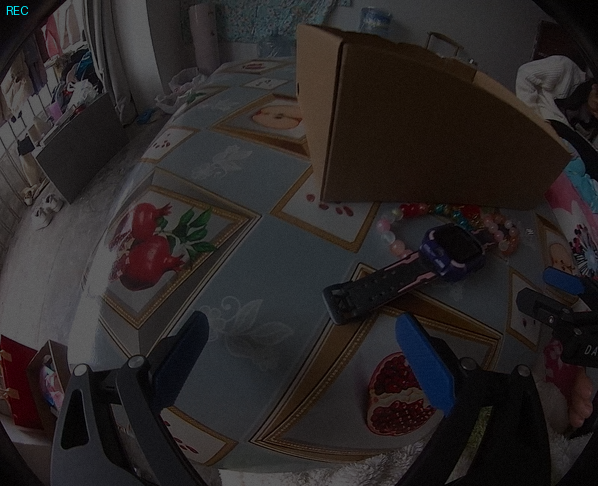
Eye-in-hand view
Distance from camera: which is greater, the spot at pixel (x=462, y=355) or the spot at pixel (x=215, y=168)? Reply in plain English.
I think the spot at pixel (x=215, y=168).

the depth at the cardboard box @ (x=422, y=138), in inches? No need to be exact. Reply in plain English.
Roughly 5 inches.

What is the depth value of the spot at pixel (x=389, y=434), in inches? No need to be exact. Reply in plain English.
It's about 4 inches away.

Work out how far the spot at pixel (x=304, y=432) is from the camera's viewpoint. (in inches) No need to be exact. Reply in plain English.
It's 4 inches away.

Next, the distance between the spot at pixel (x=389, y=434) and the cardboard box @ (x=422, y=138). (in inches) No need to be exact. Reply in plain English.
~8 inches

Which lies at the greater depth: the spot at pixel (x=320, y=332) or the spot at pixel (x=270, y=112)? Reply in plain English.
The more distant is the spot at pixel (x=270, y=112).

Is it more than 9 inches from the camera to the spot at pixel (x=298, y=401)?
No

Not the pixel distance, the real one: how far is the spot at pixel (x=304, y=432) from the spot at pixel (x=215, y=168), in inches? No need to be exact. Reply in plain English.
9 inches

